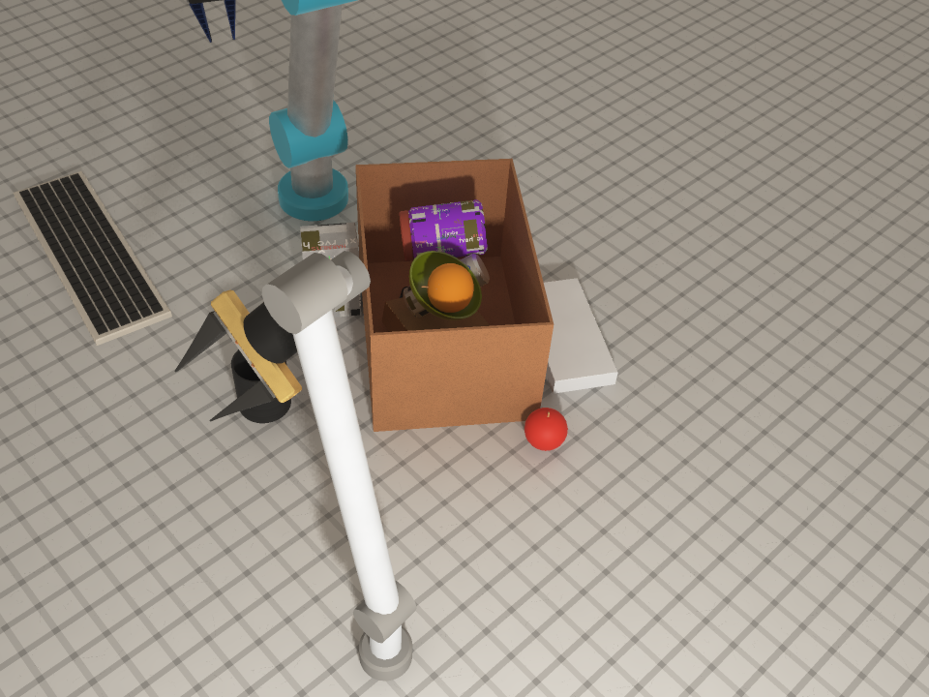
How far away does the box at (x=576, y=342) sit from the point where this was shot, in m? Round it. Reply in plain English. It's 1.7 meters away.
Which is farther from the spot the photo was taken from, the jar at (x=444, y=229) or the point at (x=35, y=224)? Reply in plain English. Farther: the point at (x=35, y=224)
What is the Euclidean distance between the box at (x=576, y=342) and the keyboard at (x=91, y=257), in m? Round it. Reply in plain English. I get 0.9 meters.
